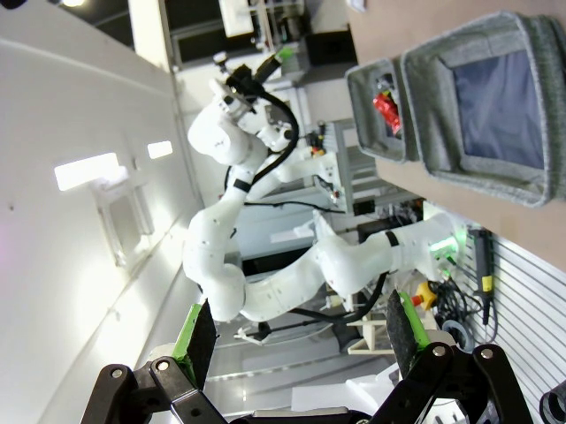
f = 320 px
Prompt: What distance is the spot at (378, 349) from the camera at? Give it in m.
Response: 2.376

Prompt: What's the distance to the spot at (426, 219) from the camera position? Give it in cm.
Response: 98.4

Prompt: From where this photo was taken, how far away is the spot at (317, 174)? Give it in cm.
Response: 228.5

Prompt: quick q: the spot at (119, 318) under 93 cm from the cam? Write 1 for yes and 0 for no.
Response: 0

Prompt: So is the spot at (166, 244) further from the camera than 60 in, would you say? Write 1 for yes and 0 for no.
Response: 1

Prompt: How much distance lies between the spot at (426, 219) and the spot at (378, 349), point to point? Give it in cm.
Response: 176.0

